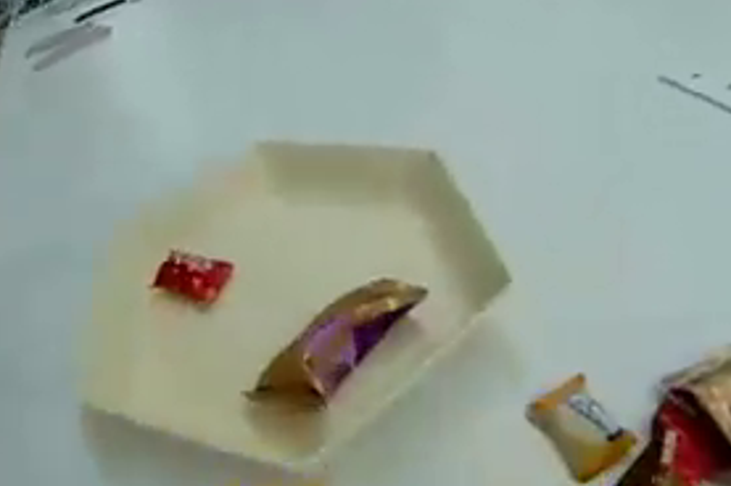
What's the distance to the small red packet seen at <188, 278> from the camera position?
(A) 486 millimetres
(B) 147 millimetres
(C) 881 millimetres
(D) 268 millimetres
D
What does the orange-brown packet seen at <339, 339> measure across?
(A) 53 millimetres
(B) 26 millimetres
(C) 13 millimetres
B
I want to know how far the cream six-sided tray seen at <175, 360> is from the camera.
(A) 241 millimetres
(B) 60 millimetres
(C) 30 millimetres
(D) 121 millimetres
A
